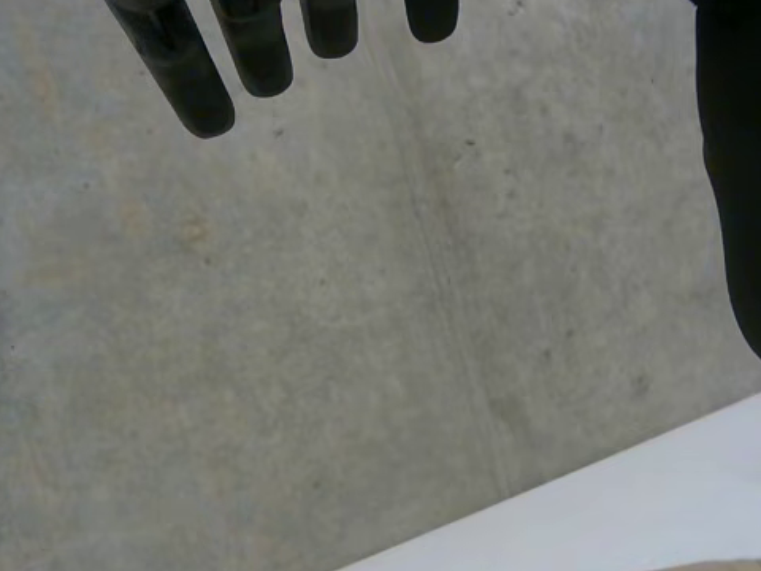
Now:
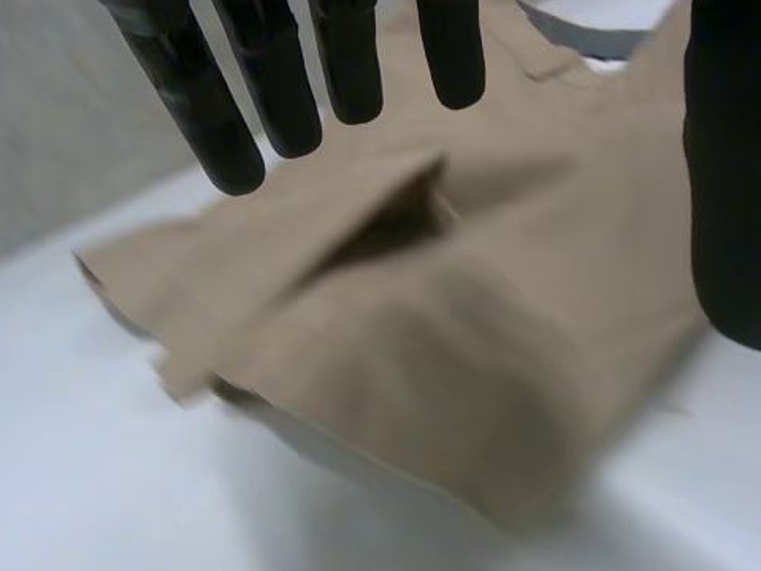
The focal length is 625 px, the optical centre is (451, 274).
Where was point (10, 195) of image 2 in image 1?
[215, 409]
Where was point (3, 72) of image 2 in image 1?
[244, 306]
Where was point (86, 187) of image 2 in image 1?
[277, 412]
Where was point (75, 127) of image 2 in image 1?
[284, 359]
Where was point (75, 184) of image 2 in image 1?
[269, 408]
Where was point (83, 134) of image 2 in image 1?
[289, 365]
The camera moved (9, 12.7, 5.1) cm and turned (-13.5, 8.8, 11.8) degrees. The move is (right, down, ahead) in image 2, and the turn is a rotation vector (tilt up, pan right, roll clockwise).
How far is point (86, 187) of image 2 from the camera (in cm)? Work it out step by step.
Same point in image 1: (277, 412)
Lens distortion: small
With the camera's turn undone = (277, 412) rotated by (13.5, -8.8, -11.8) degrees = (194, 310)
Disparity in y = 310 - 187 = 123 px
Pixels from centre = 310 - 274 = 36 px
Depth = (focal length · move down - pixels from centre · move ahead) / disparity = (625 · 12.7 - 36 · 5.1) / 123 = (7937.5 - 183.6) / 123 = 7753.9 / 123 = 63.0 cm
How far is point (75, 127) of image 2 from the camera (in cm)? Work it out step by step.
Same point in image 1: (284, 359)
Lens distortion: small
With the camera's turn undone = (284, 359) rotated by (13.5, -8.8, -11.8) degrees = (186, 256)
Disparity in y = 256 - 127 = 129 px
Pixels from centre = 256 - 274 = -18 px
Depth = (focal length · move down - pixels from centre · move ahead) / disparity = (625 · 12.7 - (-18) · 5.1) / 129 = (7937.5 - (-91.8)) / 129 = 8029.3 / 129 = 62.2 cm
